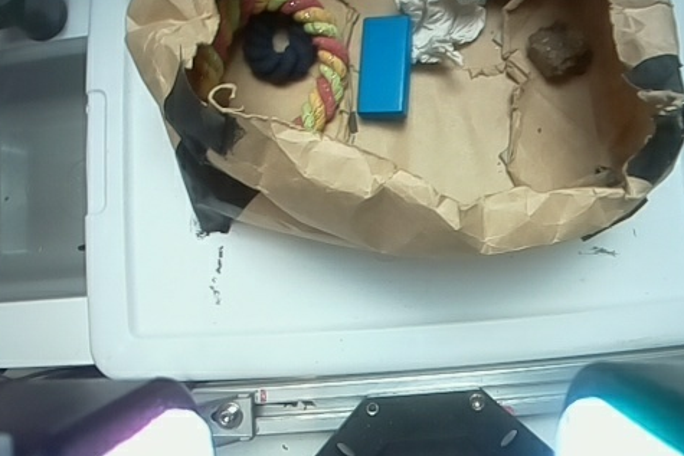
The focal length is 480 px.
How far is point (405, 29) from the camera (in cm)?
28.9
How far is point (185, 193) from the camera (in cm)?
30.0
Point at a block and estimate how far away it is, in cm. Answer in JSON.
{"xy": [383, 66], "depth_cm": 29.0}
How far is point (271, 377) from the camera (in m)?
0.292
